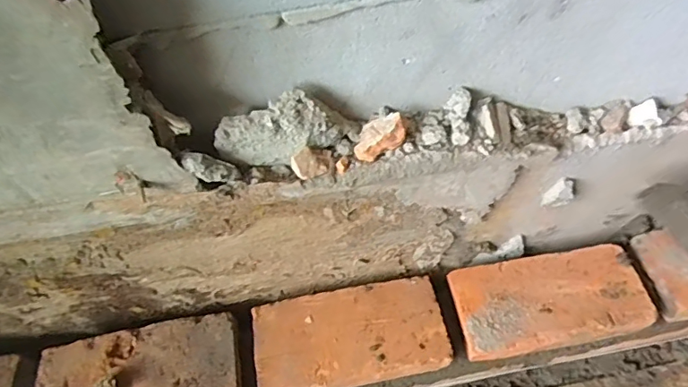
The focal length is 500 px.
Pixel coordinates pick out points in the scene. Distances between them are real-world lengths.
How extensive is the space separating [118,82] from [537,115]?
330 millimetres

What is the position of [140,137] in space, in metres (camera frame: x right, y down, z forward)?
(-0.129, -0.035, 0.316)

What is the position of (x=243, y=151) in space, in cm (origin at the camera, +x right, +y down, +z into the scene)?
(-7.5, -3.1, 37.2)

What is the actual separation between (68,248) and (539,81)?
417 millimetres

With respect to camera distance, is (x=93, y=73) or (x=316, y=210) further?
(x=316, y=210)

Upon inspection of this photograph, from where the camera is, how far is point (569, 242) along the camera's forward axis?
572 millimetres

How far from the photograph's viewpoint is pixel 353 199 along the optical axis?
430mm

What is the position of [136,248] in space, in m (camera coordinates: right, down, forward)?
(-0.182, 0.048, 0.440)

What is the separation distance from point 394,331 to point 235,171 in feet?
0.78

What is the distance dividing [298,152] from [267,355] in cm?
22.3

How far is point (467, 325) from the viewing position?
0.50 m

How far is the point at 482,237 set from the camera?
526mm

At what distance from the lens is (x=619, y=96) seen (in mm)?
442

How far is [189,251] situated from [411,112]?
0.773 feet

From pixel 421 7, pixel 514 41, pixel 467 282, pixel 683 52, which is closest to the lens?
pixel 421 7

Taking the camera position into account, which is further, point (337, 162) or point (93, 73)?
point (337, 162)

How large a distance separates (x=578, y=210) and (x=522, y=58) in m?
0.21

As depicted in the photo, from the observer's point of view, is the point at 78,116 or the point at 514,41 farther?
the point at 514,41

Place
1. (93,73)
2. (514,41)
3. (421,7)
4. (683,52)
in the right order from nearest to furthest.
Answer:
(93,73)
(421,7)
(514,41)
(683,52)

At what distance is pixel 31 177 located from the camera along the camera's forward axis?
33.3 cm

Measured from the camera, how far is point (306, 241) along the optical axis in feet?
1.57

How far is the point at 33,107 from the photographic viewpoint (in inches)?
11.24

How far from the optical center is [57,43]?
0.25 metres
